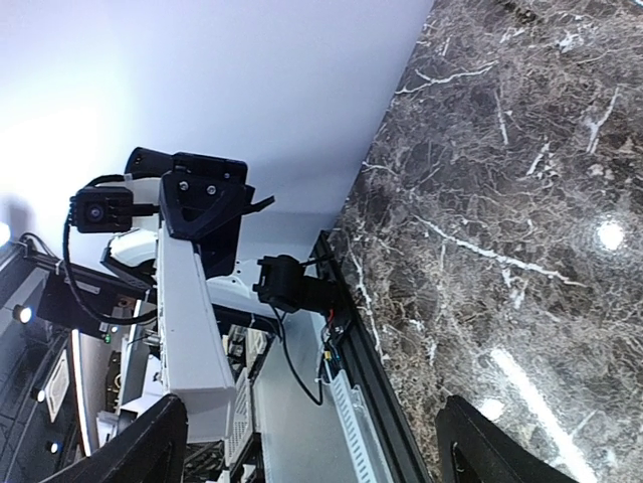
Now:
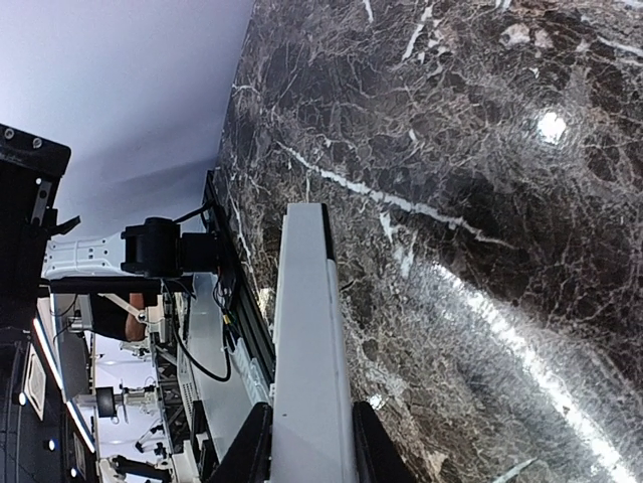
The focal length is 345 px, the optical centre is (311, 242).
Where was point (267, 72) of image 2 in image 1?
[407, 160]
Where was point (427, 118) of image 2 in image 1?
[540, 213]
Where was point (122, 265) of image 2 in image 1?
[254, 285]
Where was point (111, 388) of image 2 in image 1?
[135, 413]
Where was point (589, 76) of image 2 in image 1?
[629, 196]
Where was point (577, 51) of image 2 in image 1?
[625, 182]
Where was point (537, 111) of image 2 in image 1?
[602, 213]
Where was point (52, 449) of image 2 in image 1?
[53, 452]
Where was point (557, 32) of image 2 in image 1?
[616, 171]
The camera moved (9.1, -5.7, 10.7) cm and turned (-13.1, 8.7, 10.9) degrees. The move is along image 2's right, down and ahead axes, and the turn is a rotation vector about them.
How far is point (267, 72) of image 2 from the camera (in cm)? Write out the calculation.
In image 1: (407, 160)
Lens distortion: too large to triangulate
Depth by eye ≈ 39.0 cm
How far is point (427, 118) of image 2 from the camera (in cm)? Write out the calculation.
In image 1: (540, 213)
Lens distortion: too large to triangulate
Depth by eye ≈ 17.5 cm
